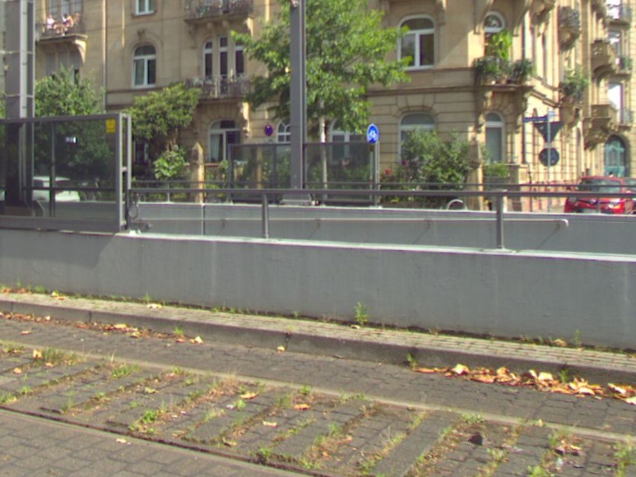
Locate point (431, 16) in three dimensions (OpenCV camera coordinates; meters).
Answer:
(4.42, -8.58, 33.83)

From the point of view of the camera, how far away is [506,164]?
106 ft

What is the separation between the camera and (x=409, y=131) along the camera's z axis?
114 ft

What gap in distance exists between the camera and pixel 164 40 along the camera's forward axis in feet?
126

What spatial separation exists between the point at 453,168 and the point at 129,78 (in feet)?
59.7

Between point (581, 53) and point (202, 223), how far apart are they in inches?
1662

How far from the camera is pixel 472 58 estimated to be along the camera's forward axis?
33.4 meters

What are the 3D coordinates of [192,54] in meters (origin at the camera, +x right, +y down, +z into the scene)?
(-5.78, -8.32, 37.78)

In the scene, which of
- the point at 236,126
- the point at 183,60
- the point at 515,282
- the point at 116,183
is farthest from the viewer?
the point at 236,126

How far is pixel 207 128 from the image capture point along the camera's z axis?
37889mm

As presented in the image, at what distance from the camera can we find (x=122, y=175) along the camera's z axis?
26.2ft

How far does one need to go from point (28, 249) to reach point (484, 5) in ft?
90.4

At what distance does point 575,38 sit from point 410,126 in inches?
564

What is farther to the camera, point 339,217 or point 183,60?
point 183,60

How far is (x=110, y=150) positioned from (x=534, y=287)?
4.06m

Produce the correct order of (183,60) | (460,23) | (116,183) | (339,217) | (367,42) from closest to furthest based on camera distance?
(116,183) → (339,217) → (367,42) → (460,23) → (183,60)

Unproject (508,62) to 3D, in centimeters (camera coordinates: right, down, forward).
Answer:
(710, -662, 3357)

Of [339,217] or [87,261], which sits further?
[339,217]

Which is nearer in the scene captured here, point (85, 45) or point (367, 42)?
point (367, 42)

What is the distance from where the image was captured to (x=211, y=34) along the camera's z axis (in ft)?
122

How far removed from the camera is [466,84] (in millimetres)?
33490

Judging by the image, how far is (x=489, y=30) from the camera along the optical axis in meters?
34.0

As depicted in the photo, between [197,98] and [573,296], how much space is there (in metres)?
31.3
